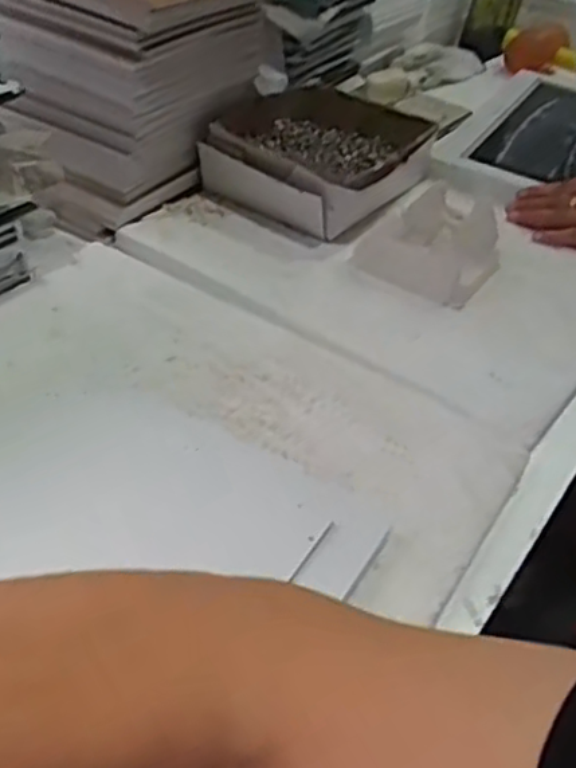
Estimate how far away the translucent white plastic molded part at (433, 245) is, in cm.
77.8
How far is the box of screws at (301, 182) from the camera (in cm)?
89.0
